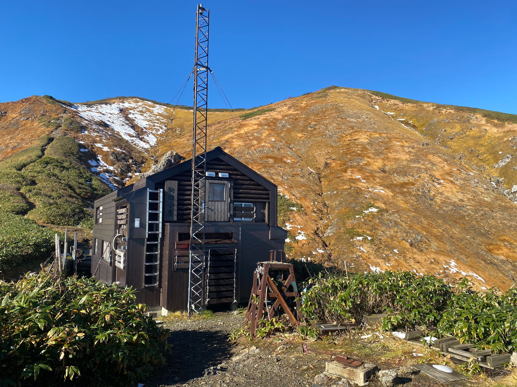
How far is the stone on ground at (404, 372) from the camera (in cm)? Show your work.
Edges: (396, 371), (412, 371)
Actual size ≈ 36.0 cm
Size in pixels = 412 - 396 = 16 px
Focal length ≈ 330 px
Depth = focal length · actual size / size in pixels = 330 · 36.0 / 16 = 742.5 cm
